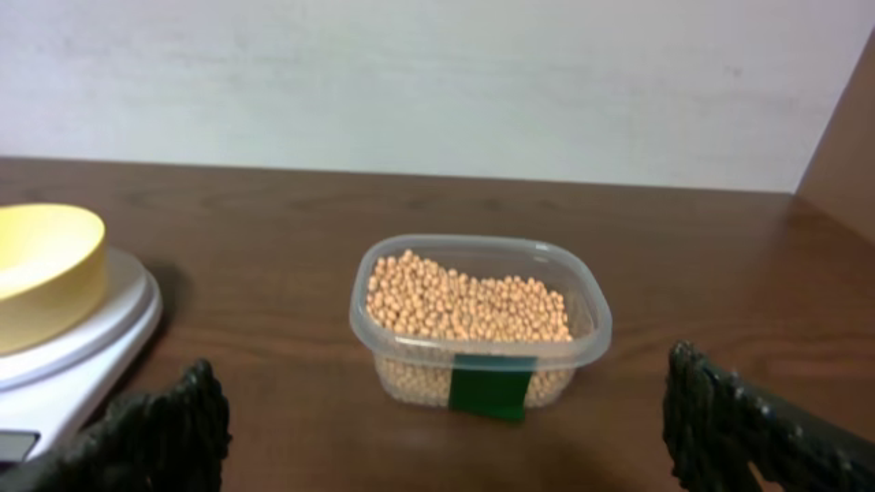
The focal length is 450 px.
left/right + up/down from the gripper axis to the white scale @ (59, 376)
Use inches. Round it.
Left 9 in, down 4 in
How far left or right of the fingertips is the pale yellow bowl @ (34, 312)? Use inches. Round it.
Left 9 in
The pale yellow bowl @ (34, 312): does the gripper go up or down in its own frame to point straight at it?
Down
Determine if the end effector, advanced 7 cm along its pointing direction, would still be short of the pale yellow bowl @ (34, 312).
Yes
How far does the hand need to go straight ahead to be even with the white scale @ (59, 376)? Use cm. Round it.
14 cm
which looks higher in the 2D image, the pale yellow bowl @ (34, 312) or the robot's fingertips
The pale yellow bowl @ (34, 312)
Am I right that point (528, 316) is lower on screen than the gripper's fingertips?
No
